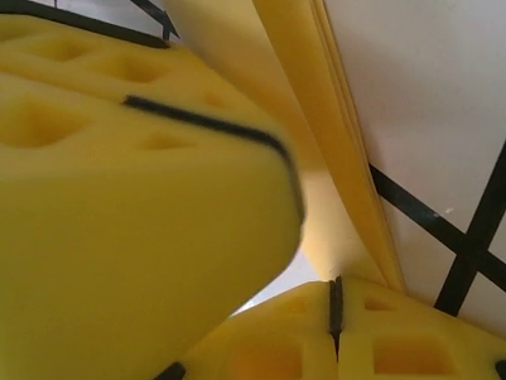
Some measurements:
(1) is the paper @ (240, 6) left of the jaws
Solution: Yes.
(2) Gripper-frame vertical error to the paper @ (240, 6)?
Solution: 5.2 cm up.
